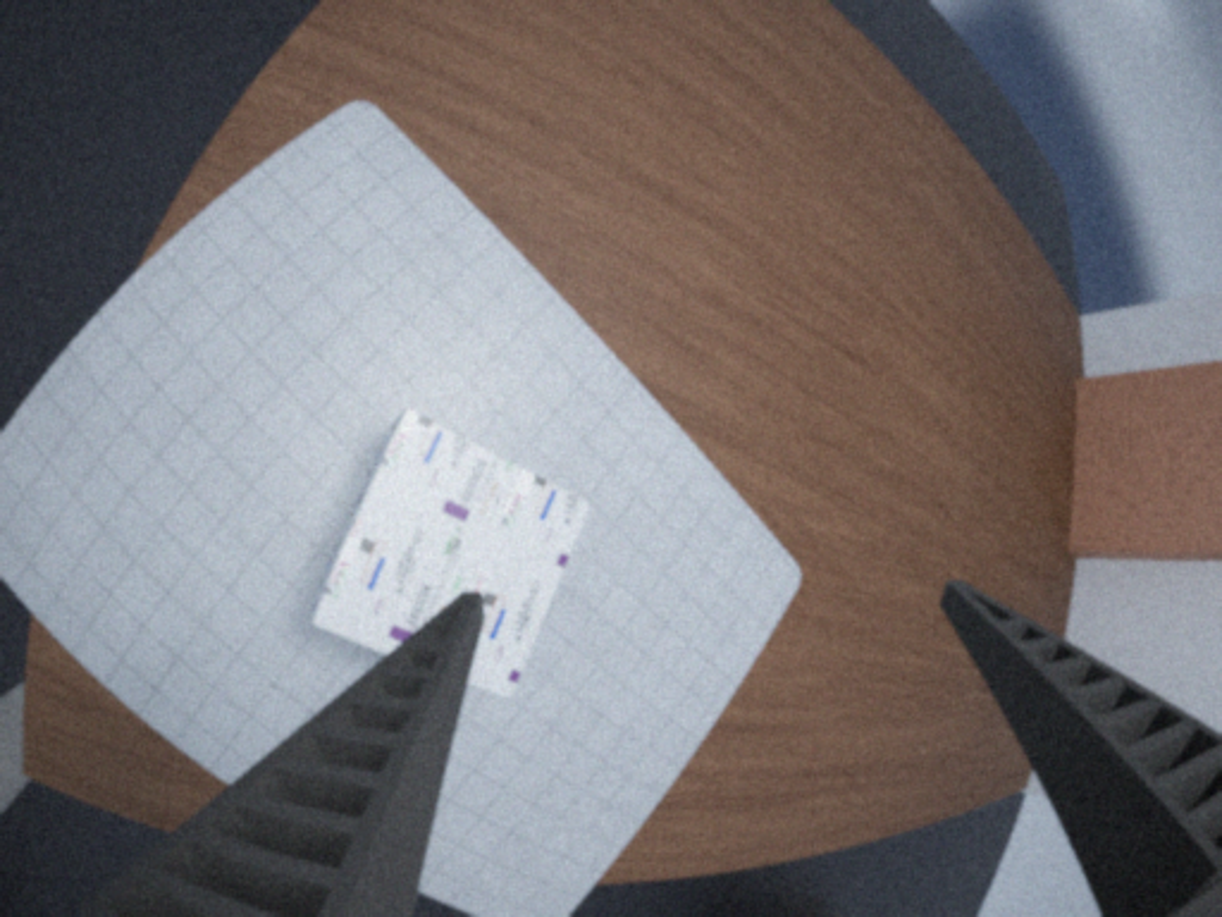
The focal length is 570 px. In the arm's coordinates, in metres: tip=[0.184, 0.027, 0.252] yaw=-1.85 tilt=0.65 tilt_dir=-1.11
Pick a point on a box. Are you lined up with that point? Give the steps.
Box: pixel (447, 545)
Where the gripper would land, going straight down: (454, 530)
Gap right in the picture ≈ -0.003 m
Gap up in the picture ≈ -0.007 m
Picture right, in the arm's axes = (cos(yaw), sin(yaw)) = (cos(-1.85), sin(-1.85)) = (-0.276, -0.961)
Picture up, in the arm's axes = (-sin(yaw), cos(yaw)) = (0.961, -0.276)
Move = gap right * picture right + gap up * picture up = -0.003 * (-0.276, -0.961) + (-0.007) * (0.961, -0.276) = (-0.006, 0.005) m
Goal = tip + move = (0.184, 0.027) + (-0.006, 0.005) = (0.178, 0.032) m
Length of the move = sqrt((-0.006)^2 + 0.005^2) = 0.008 m
Lined up (within 0.02 m)? 0.008 < 0.02, so yes
